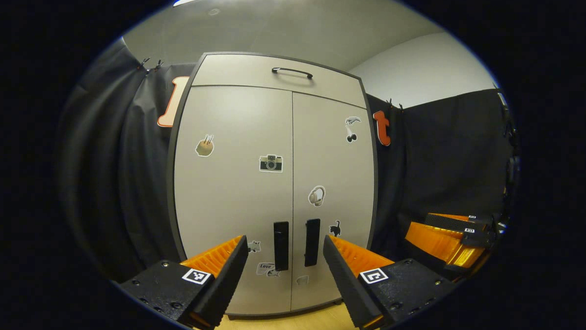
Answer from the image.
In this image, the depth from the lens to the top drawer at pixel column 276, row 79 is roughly 0.351 meters.
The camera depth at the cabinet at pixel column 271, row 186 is 0.313 meters.
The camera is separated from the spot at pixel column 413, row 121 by 0.954 meters.
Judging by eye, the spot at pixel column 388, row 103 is 1.048 meters from the camera.
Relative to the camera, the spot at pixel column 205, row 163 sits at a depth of 0.273 meters.
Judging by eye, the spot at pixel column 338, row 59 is 1.978 meters from the camera.
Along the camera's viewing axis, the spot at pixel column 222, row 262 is 0.087 meters out.
